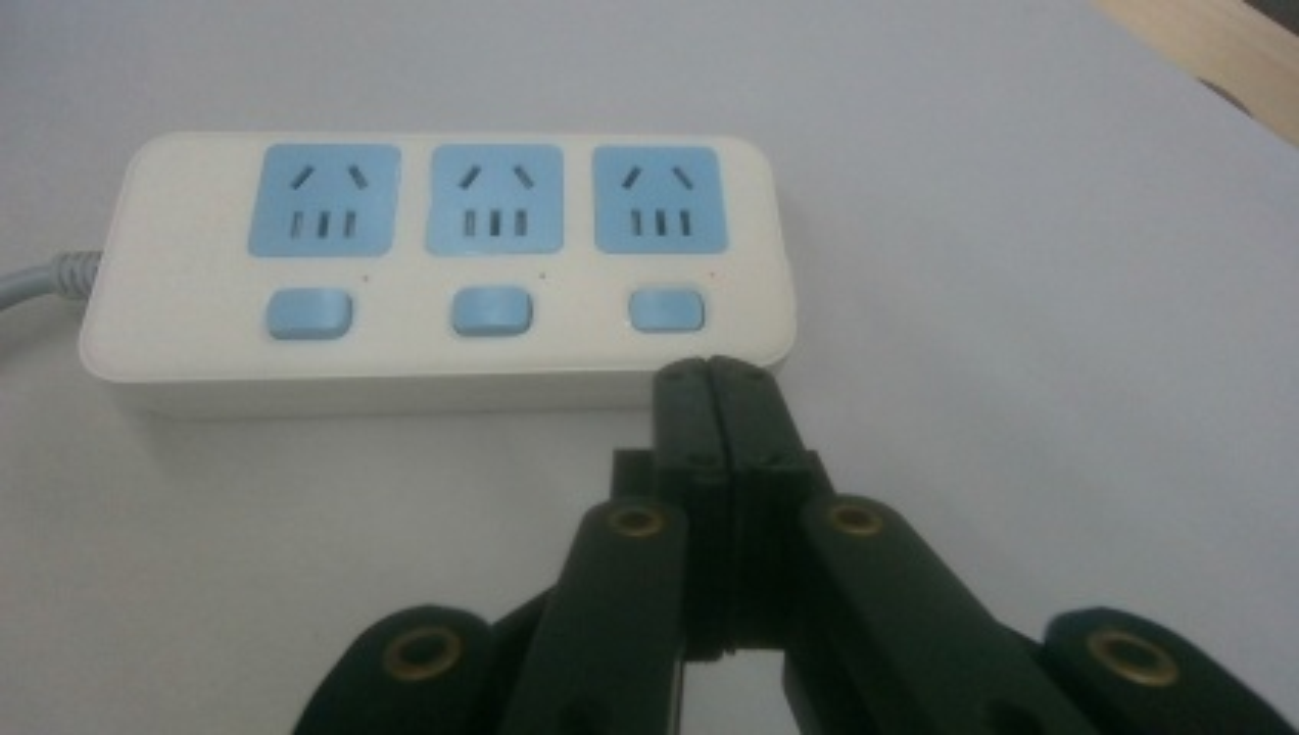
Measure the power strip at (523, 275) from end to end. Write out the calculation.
Actual size ≈ 16.6 cm
Endpoints: (99, 275), (788, 275)
Size in the image = 788 − 99 = 689 px
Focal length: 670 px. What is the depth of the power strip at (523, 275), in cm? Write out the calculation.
Depth = focal length × actual size / size in the image = 670 × 16.6 / 689 = 16.1 cm
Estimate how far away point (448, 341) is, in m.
0.16
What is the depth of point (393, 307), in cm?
15.8
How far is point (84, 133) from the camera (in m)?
0.20
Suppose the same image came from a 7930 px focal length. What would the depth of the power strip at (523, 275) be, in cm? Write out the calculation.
Depth = focal length × actual size / size in the image = 7930 × 16.6 / 689 = 191.1 cm
